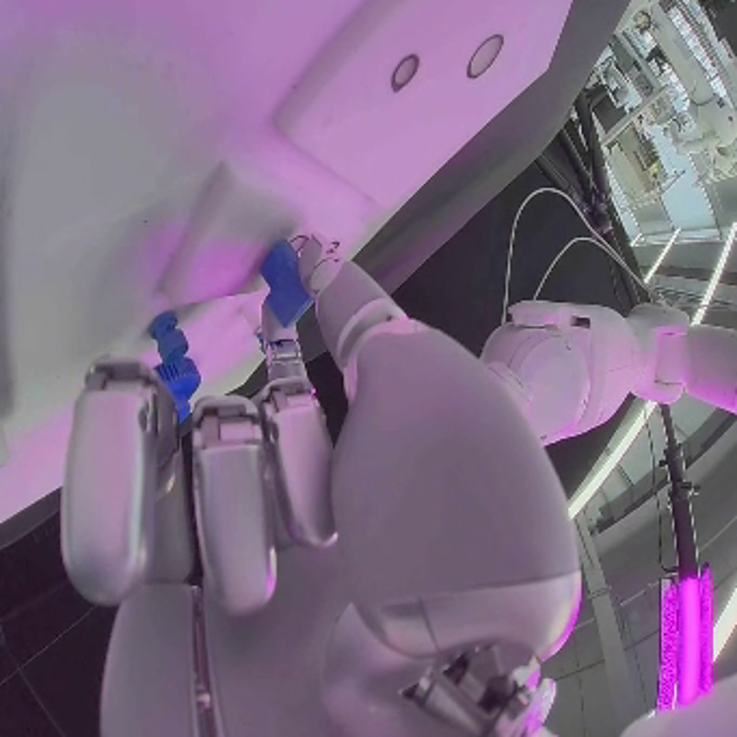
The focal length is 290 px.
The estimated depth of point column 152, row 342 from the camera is 116 millimetres.
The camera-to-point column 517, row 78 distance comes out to 140 millimetres.
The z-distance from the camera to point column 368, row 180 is 134 millimetres.
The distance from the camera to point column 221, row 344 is 188 millimetres.
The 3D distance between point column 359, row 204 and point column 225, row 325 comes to 101 millimetres.
